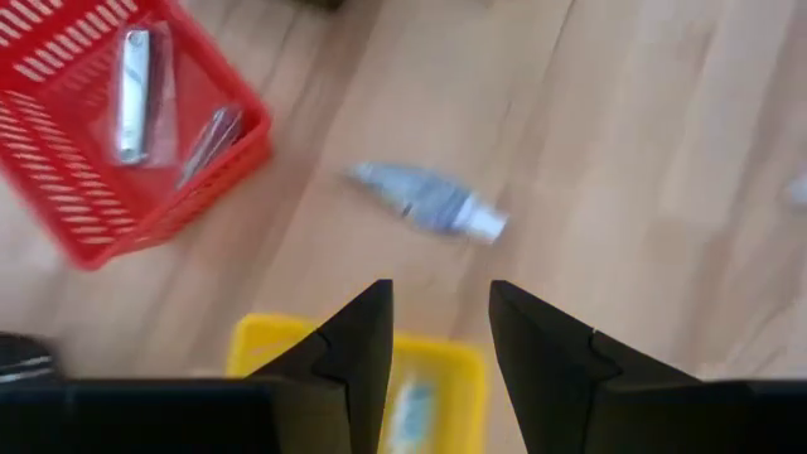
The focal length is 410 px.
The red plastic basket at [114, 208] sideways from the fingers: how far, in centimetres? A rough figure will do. About 17 cm to the left.
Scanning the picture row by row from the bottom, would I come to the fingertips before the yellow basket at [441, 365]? No.
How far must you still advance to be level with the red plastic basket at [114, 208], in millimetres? About 115 mm along the axis.
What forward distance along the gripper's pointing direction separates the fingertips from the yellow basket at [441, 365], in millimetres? Estimated 81 mm.
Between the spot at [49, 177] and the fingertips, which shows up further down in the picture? In the picture, the fingertips appear further down.
